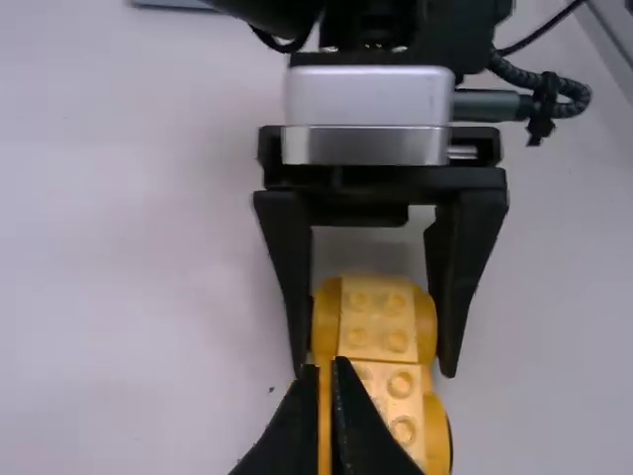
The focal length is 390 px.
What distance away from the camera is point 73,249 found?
22.3 centimetres

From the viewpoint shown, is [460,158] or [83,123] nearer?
[460,158]

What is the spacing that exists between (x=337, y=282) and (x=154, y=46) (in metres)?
0.316

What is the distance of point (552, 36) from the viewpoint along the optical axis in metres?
0.397

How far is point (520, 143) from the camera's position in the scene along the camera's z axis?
0.292 meters

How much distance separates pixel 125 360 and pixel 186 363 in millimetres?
30

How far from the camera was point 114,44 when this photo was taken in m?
0.357

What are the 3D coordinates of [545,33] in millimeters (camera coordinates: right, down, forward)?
(230, -217, 398)

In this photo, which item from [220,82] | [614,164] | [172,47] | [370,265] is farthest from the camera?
[172,47]

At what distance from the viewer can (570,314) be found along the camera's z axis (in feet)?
0.686

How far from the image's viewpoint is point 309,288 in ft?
0.559

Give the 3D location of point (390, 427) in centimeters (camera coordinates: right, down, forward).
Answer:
(2.3, 6.5, 13.5)

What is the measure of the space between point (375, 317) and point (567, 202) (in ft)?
0.596

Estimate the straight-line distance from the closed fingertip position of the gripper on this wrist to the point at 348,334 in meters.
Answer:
0.062

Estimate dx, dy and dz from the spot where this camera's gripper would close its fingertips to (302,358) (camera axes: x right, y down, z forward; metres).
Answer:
(-0.010, 0.016, 0.072)

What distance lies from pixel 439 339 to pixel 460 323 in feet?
0.047

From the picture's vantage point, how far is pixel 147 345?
19.1 centimetres

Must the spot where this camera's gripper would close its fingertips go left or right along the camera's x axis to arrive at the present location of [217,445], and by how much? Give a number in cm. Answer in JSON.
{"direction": "left", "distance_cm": 4.7}

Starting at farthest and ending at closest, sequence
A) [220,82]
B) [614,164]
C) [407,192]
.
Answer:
[220,82] → [614,164] → [407,192]

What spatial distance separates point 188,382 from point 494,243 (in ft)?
0.491

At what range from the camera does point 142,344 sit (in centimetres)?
19.1

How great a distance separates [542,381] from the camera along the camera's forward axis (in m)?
0.187

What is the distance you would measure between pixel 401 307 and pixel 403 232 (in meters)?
0.084

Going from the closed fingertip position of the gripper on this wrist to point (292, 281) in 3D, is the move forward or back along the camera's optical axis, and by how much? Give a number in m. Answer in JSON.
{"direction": "forward", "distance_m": 0.062}

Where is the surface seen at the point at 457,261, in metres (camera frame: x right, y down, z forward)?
(0.053, 0.008, 0.153)

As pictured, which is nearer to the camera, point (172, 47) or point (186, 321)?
point (186, 321)

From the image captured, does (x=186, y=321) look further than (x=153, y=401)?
Yes
